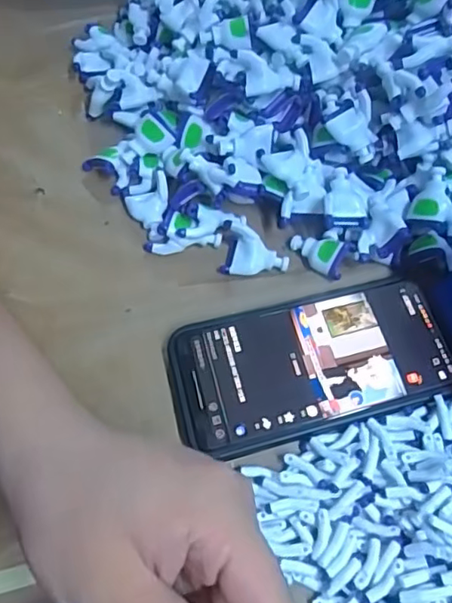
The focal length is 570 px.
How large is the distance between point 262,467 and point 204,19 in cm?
29.7

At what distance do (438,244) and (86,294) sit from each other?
0.732 feet

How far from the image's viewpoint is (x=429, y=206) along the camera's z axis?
351 millimetres

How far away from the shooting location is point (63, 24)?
18.57 inches

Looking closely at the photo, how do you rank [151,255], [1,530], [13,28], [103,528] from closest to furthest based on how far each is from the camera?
[103,528], [1,530], [151,255], [13,28]

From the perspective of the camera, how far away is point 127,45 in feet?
1.460

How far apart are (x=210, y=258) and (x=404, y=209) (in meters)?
0.131

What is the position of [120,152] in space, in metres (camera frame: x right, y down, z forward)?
(-0.073, -0.104, 0.395)

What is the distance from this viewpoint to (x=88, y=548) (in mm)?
193

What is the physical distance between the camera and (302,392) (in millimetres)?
323

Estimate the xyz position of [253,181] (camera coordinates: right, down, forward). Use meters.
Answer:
(0.018, -0.078, 0.368)

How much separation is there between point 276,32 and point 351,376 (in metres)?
0.234

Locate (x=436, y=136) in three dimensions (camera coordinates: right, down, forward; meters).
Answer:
(0.131, -0.103, 0.346)

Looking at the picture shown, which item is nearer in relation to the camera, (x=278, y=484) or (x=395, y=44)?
(x=278, y=484)

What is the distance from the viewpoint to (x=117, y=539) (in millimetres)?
191

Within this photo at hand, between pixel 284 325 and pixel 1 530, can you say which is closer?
pixel 1 530

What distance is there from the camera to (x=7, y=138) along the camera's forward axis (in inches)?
16.39

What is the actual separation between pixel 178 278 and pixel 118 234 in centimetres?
5.4

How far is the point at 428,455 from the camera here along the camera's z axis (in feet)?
0.969

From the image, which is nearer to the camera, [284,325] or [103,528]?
[103,528]

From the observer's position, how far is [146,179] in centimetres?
39.4

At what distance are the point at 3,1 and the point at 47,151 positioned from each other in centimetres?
17.8

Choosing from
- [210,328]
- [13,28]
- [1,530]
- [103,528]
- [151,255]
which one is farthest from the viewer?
[13,28]
